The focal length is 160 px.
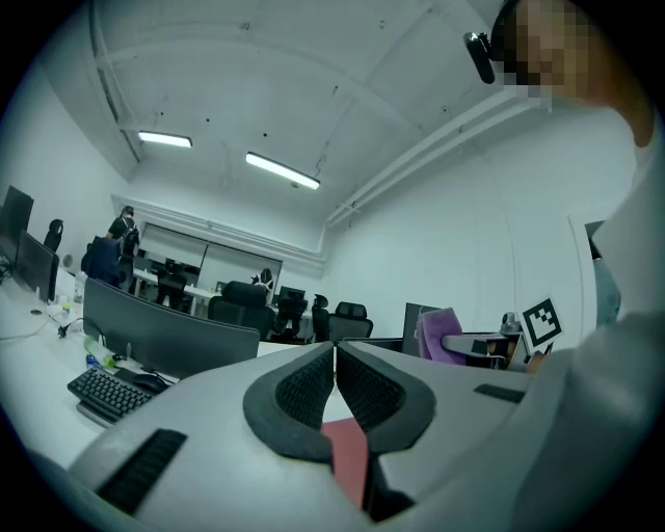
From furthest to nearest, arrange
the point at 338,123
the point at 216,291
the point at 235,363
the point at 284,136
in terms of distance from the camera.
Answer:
the point at 216,291 > the point at 284,136 > the point at 338,123 > the point at 235,363

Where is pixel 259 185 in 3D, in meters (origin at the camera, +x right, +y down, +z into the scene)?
(-1.698, -1.825, 3.159)

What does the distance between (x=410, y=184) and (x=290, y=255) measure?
283.3 cm

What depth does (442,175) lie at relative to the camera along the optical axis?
1.528m

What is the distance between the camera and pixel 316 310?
212.1 centimetres

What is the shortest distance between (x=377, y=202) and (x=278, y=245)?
2102 mm

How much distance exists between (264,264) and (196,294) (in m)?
1.602

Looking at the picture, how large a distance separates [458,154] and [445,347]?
7.381 feet

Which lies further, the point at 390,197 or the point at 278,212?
the point at 278,212

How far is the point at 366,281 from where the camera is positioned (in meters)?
2.378

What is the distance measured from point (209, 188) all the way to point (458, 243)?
14.680 feet

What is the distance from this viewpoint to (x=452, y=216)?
1.355 metres

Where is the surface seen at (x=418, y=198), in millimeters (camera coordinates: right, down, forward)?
(1108, -872, 1825)

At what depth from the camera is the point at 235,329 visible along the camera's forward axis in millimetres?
472

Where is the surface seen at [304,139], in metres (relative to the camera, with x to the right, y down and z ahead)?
(-0.454, -1.988, 2.071)

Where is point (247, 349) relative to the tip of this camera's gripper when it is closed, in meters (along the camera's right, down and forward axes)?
(-0.315, 0.250, 0.372)

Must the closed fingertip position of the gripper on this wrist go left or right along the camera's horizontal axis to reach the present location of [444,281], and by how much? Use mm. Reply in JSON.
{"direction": "right", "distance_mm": 1044}

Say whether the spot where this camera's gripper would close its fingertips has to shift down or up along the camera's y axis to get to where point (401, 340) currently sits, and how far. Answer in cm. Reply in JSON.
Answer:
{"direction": "down", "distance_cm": 37.0}

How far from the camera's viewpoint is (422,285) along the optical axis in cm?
152.2

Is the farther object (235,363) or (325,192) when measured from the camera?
(325,192)

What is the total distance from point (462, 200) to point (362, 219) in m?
1.884

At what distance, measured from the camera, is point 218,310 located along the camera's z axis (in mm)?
1029

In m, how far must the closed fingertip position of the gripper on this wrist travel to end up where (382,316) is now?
1.976

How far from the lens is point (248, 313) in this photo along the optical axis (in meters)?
1.119

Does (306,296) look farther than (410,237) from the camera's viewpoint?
Yes

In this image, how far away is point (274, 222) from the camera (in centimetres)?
337.6

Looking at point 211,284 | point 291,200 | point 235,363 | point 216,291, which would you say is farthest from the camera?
point 291,200
